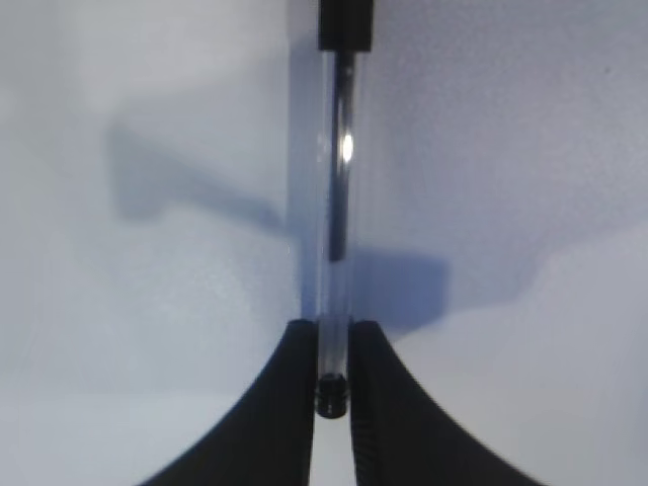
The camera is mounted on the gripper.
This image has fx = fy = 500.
Query: Can you tell how far the surface at 205,148 is from the camera? Round it.
Result: 11 cm
Query: Looking at this photo, what's the depth of the surface at 570,436? Round it.
Result: 14 cm
Query: Does the surface at 539,214 lie beyond 30 cm of the camera? Answer yes or no.
Result: no
Query: what is distance of the surface at 122,72 to the camera
Round it.
Result: 11 cm
Query: What distance separates the surface at 205,148 from the surface at 629,110? Round it.
Result: 9 cm
Query: please estimate depth for the surface at 629,110
Round it.
Result: 11 cm
